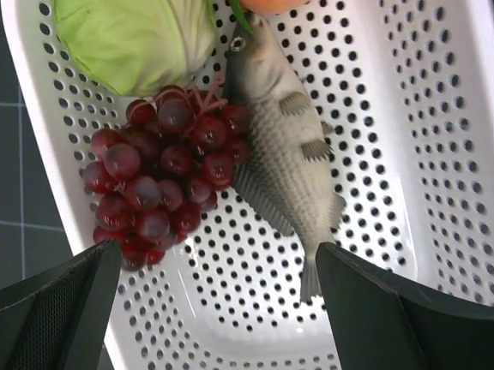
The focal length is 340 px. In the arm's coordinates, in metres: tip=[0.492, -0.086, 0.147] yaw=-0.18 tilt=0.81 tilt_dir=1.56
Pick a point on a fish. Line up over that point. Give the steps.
Fish: pixel (286, 180)
Spot straight below the gripper: (247, 218)
Gap right in the image ≈ 0.029 m
Gap up in the image ≈ 0.030 m
Image right, in the arm's axes = (cos(yaw), sin(yaw)) = (cos(-0.18), sin(-0.18)) = (0.984, -0.179)
Image up, in the arm's axes = (-sin(yaw), cos(yaw)) = (0.179, 0.984)
Move = gap right · image right + gap up · image up = 0.029 · (0.984, -0.179) + 0.030 · (0.179, 0.984) = (0.034, 0.024) m
Goal = tip + move = (0.492, -0.086) + (0.034, 0.024) = (0.526, -0.062) m
Length of the move = √(0.034² + 0.024²) = 0.042 m
Lined up before the move (within 0.02 m)? 0.042 ≥ 0.02, so no
